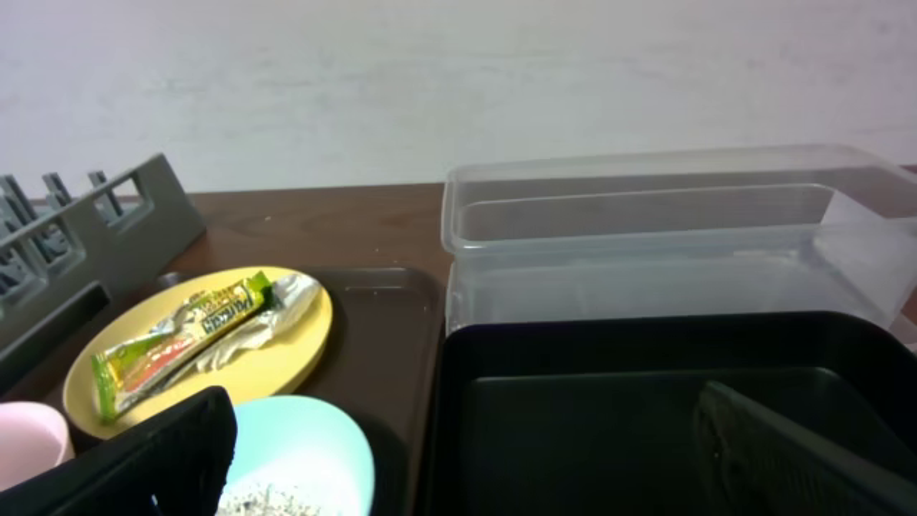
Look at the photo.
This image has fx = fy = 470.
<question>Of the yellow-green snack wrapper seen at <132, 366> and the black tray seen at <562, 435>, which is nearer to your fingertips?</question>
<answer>the black tray</answer>
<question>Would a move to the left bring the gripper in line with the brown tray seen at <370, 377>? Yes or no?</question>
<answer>yes</answer>
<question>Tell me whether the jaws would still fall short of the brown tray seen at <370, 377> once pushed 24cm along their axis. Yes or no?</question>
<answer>no</answer>
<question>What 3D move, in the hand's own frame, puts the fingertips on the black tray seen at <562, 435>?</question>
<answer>right: 6.4cm, then down: 14.2cm, then forward: 13.8cm</answer>
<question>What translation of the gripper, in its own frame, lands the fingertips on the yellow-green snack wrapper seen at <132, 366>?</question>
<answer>left: 22.9cm, then down: 13.5cm, then forward: 19.1cm</answer>
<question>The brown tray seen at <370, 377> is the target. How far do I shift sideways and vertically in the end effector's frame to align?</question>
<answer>left: 6.0cm, then down: 14.4cm</answer>
